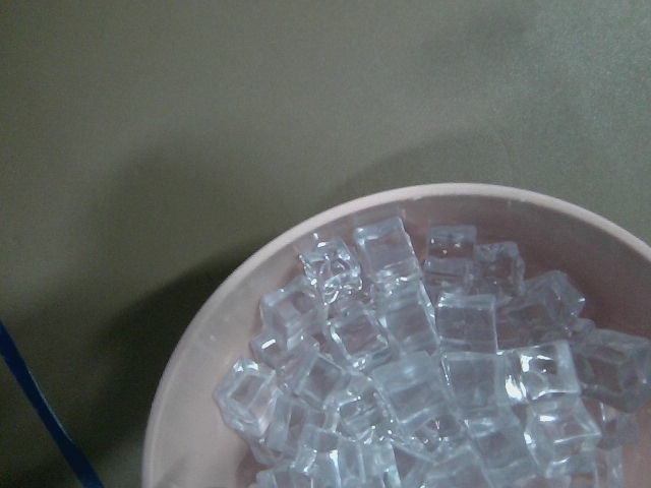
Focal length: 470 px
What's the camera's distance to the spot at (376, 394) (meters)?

About 0.195 meters from the camera.

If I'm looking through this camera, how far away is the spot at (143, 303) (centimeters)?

It's about 24.7 centimeters away.

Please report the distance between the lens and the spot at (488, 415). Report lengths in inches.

7.6 inches.

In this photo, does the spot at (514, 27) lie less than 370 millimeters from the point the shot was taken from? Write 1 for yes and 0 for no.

1

